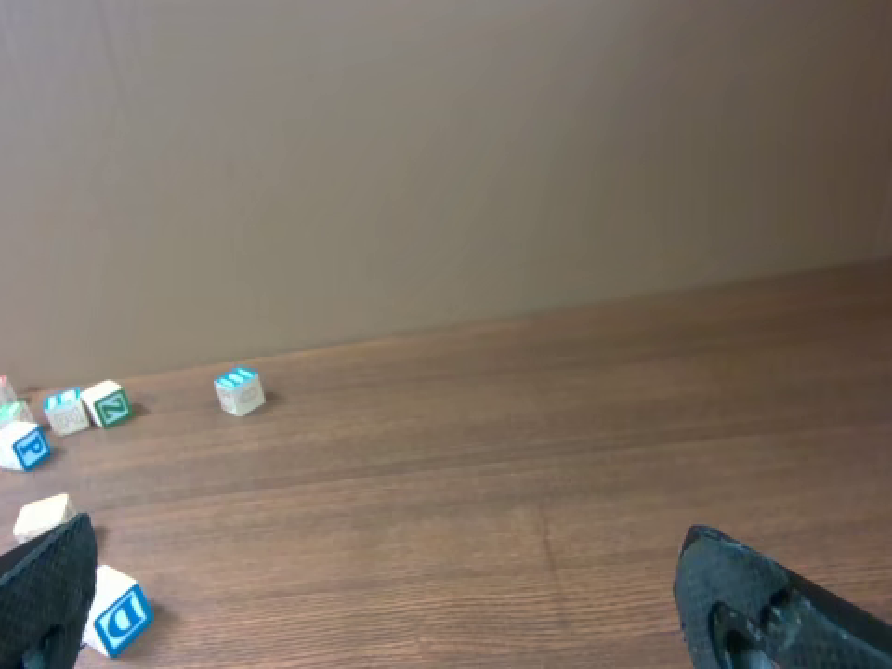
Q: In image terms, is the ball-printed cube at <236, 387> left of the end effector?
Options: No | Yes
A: Yes
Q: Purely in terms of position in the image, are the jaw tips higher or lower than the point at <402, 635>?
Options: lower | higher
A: higher
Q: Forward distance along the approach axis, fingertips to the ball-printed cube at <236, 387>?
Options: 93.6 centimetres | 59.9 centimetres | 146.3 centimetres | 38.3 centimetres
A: 38.3 centimetres
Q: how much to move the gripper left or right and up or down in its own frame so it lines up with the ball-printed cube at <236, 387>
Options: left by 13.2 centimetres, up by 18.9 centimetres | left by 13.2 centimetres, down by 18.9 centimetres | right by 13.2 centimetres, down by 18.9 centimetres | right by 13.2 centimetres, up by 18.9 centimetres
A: left by 13.2 centimetres, down by 18.9 centimetres
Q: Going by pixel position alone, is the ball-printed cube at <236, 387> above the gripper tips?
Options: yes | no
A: yes
